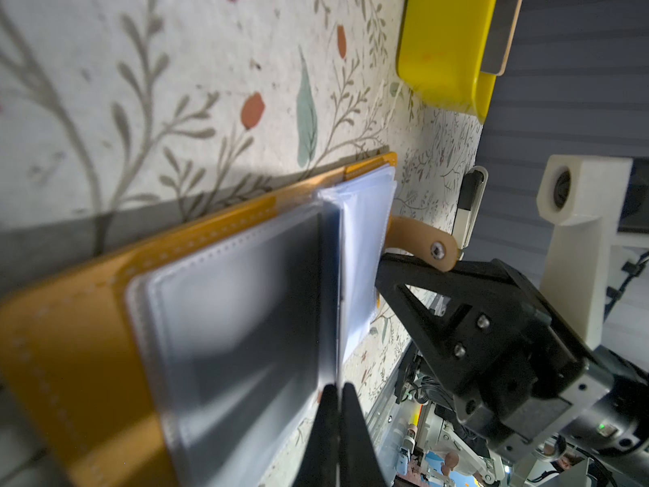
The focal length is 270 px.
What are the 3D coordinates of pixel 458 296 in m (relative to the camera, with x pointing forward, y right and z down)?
(0.148, 0.075, 0.028)

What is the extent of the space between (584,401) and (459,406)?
5.6cm

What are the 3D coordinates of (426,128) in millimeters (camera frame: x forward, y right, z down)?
(217, 83, -86)

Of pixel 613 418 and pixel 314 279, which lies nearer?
pixel 314 279

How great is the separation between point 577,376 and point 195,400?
148mm

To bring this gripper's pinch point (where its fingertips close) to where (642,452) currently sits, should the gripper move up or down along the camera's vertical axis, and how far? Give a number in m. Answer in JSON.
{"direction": "down", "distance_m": 0.050}

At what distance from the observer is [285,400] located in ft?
0.374

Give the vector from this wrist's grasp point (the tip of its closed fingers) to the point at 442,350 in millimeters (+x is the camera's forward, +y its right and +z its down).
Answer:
(67, 68, 9)

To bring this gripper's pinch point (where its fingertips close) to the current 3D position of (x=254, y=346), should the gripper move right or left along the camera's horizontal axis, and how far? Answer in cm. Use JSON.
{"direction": "left", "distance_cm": 2.6}

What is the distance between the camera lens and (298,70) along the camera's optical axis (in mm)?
83

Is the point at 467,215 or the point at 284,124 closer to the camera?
the point at 284,124

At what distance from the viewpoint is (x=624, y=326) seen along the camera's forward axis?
0.533 m

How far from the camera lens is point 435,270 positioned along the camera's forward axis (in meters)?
0.157

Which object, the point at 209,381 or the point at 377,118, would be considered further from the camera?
the point at 377,118

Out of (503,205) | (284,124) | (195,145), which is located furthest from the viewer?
(503,205)

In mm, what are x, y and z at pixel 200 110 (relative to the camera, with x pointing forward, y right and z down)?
(62, -27, -27)

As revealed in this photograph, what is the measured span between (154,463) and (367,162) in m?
0.127

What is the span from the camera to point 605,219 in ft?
0.385

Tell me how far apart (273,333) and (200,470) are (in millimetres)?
40

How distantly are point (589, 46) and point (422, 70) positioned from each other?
647 mm

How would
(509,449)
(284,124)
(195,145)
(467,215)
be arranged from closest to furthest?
(195,145) → (284,124) → (509,449) → (467,215)

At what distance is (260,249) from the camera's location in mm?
80

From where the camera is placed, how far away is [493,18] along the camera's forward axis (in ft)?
0.434

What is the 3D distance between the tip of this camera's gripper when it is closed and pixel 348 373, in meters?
0.108

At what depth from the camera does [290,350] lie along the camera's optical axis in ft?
0.351

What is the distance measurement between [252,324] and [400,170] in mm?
144

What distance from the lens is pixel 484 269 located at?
16.8 cm
